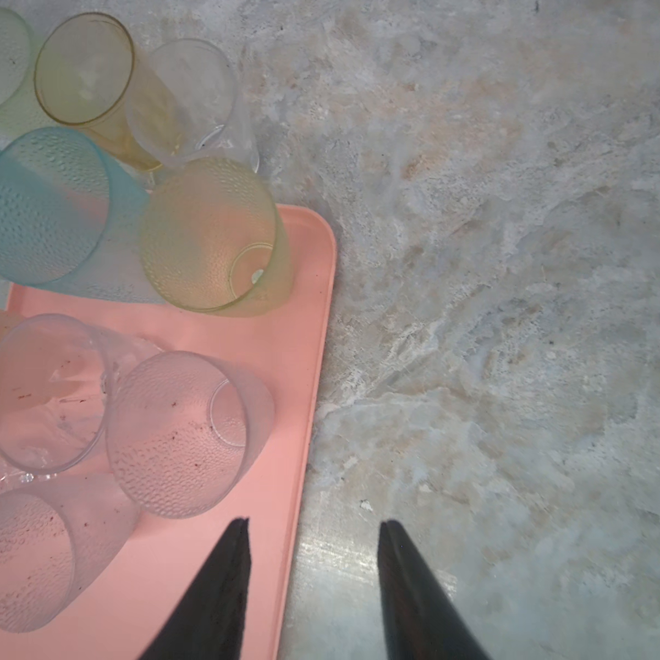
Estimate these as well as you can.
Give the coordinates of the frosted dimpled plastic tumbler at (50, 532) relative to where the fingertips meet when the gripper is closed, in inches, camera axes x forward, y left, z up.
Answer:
[4.7, 5.9, -2.3]
